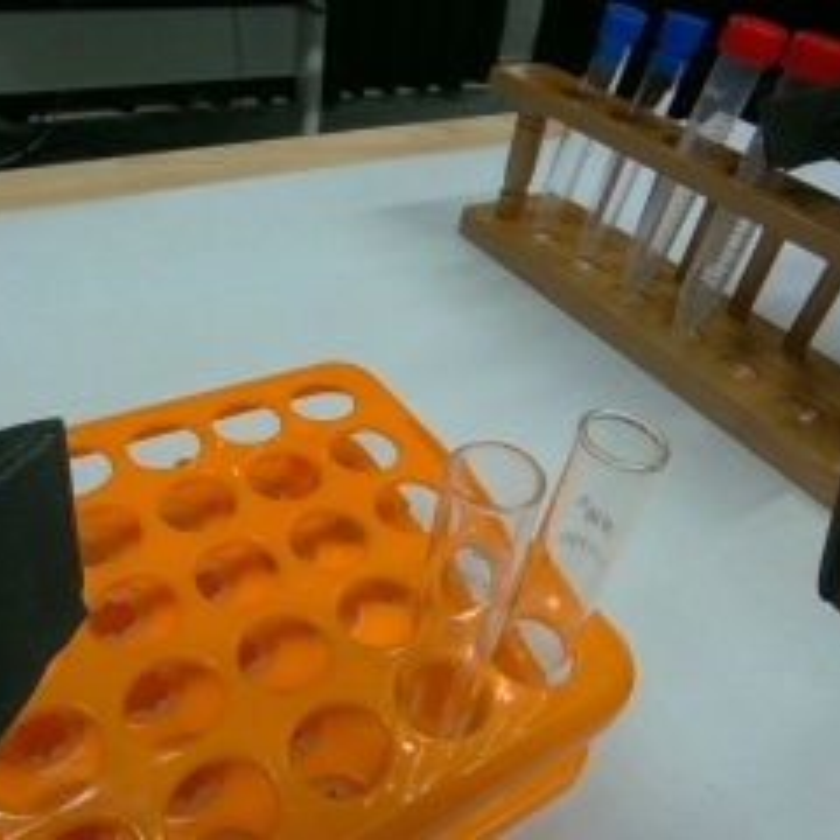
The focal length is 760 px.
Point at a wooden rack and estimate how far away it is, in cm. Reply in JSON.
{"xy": [789, 400], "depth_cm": 29.7}
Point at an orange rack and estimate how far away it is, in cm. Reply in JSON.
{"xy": [211, 726], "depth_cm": 13.6}
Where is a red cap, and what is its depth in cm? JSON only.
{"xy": [750, 43], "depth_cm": 26.5}
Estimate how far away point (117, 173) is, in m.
0.465
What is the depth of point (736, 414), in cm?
29.5
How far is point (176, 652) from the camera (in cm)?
14.6
